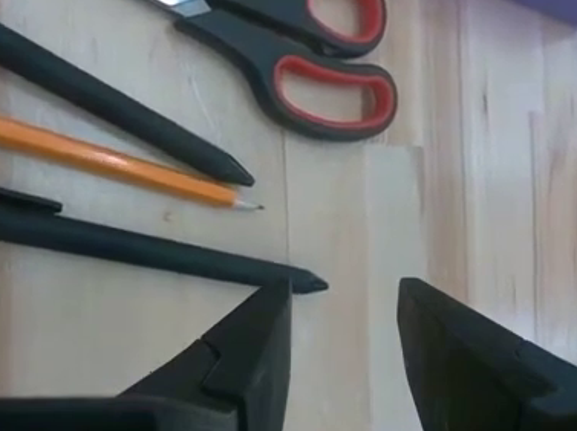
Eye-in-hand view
### If we moved the pencil at 23,132 instead of the camera, which way sideways would it need to go to be horizontally centred in the photo?
Right

### which way does the scissors at 299,38 need to move to get to the pencil at 23,132? left or right?
Left

### In the photo, compared with the pencil at 23,132, is the scissors at 299,38 down or up?
Up

